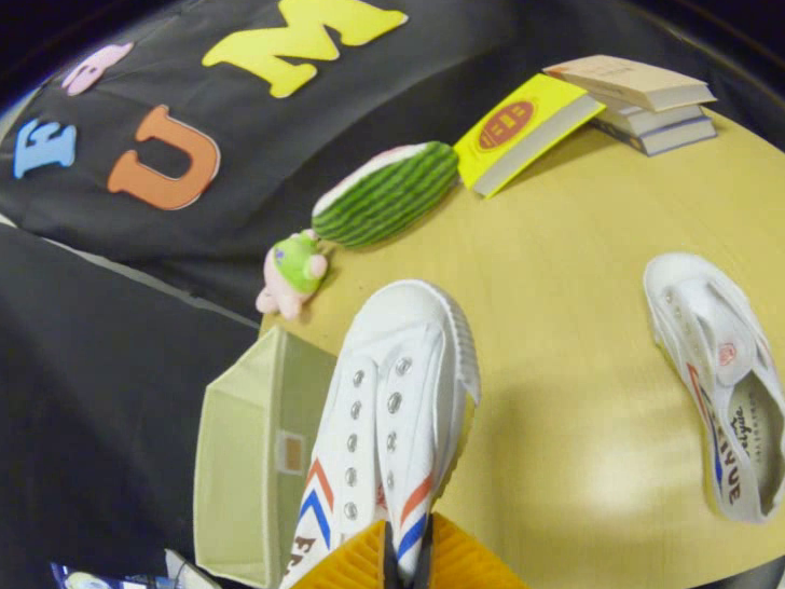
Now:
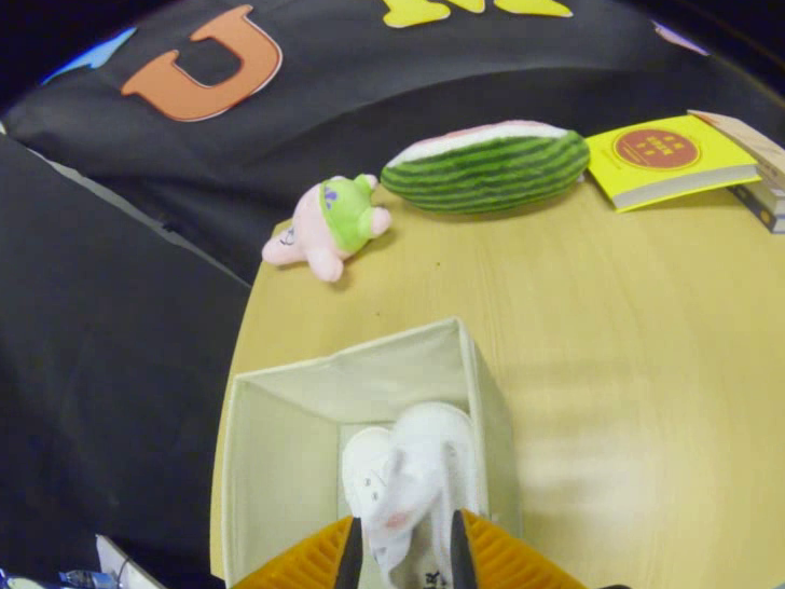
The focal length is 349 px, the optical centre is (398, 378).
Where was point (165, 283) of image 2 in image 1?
[202, 337]
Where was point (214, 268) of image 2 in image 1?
[239, 323]
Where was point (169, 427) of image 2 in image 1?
hidden
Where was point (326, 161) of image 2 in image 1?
[287, 221]
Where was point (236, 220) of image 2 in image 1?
[246, 281]
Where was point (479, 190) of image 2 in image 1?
[367, 222]
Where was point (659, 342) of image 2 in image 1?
[509, 303]
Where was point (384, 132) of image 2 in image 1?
[319, 188]
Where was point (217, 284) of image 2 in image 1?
[246, 332]
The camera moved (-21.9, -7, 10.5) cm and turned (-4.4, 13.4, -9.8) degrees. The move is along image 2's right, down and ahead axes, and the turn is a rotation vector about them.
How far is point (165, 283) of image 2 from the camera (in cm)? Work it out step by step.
In image 1: (202, 337)
Lens distortion: too large to triangulate
Depth by eye ≈ 72.2 cm
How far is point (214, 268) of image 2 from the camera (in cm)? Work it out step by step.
In image 1: (239, 323)
Lens distortion: too large to triangulate
Depth by eye ≈ 84.4 cm
